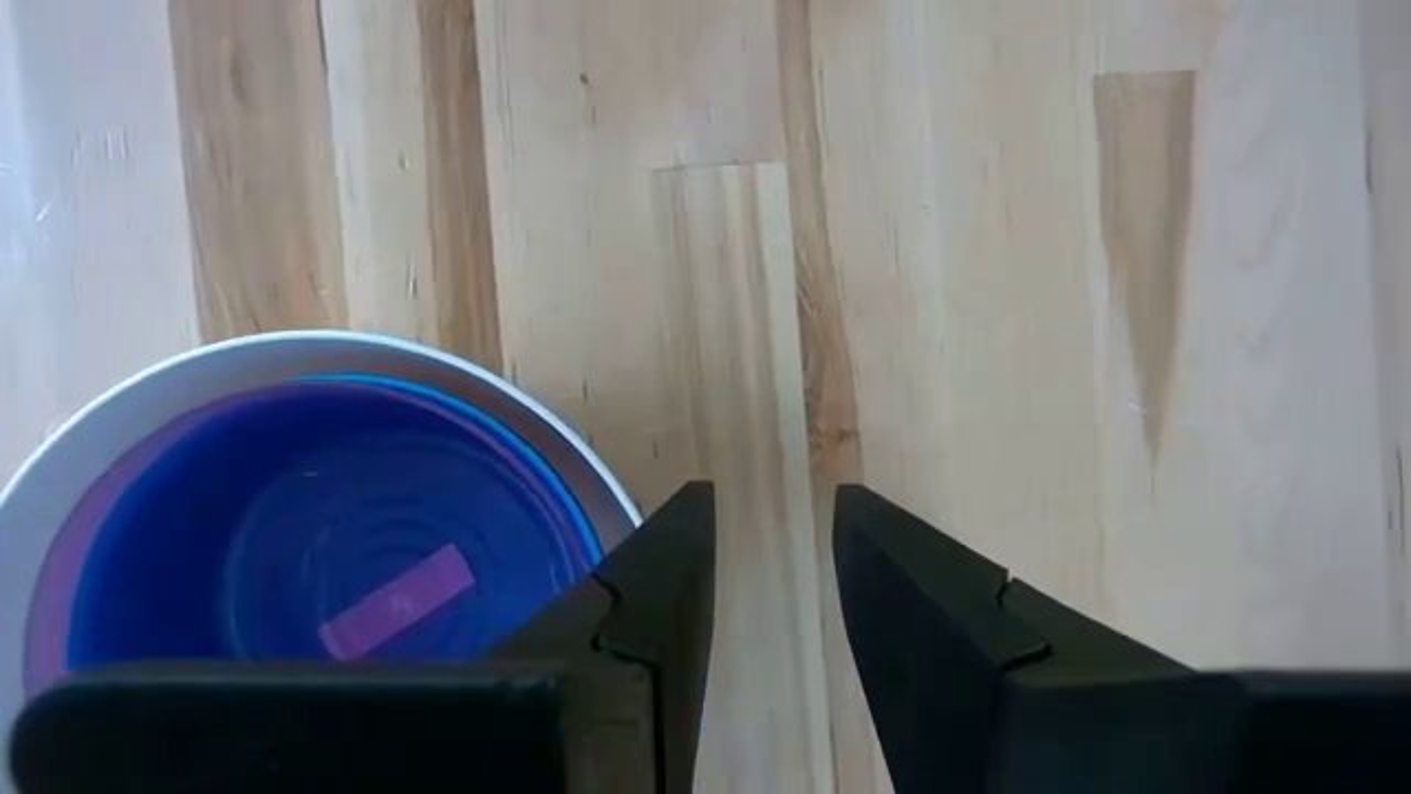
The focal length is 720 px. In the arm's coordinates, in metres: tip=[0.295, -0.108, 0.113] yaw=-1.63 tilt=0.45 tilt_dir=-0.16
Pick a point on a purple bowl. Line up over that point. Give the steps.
Purple bowl: pixel (54, 629)
Spot straight below the gripper: (729, 504)
Gap right in the picture ≈ -0.161 m
Gap up in the picture ≈ -0.027 m
Picture right, in the arm's axes = (cos(yaw), sin(yaw)) = (cos(-1.63), sin(-1.63)) = (-0.059, -0.998)
Picture up, in the arm's axes = (-sin(yaw), cos(yaw)) = (0.998, -0.059)
Move = gap right · picture right + gap up · picture up = -0.161 · (-0.059, -0.998) + (-0.027) · (0.998, -0.059) = (-0.017, 0.162) m
Target = tip + move = (0.295, -0.108) + (-0.017, 0.162) = (0.278, 0.054) m
Distance to move = √((-0.017)² + 0.162²) = 0.163 m
Lined up to begin with (within 0.02 m)? 0.163 ≥ 0.02, so no
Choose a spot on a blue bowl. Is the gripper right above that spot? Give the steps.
Blue bowl: pixel (309, 561)
Spot straight below the gripper: (729, 504)
Gap right in the picture ≈ -0.116 m
Gap up in the picture ≈ -0.015 m
Picture right, in the arm's axes = (cos(yaw), sin(yaw)) = (cos(-1.63), sin(-1.63)) = (-0.059, -0.998)
Picture up, in the arm's axes = (-sin(yaw), cos(yaw)) = (0.998, -0.059)
Move = gap right · picture right + gap up · picture up = -0.116 · (-0.059, -0.998) + (-0.015) · (0.998, -0.059) = (-0.008, 0.117) m
Target = tip + move = (0.295, -0.108) + (-0.008, 0.117) = (0.287, 0.009) m
Distance to move = √((-0.008)² + 0.117²) = 0.117 m
Lined up (within 0.02 m)? 0.117 ≥ 0.02, so no
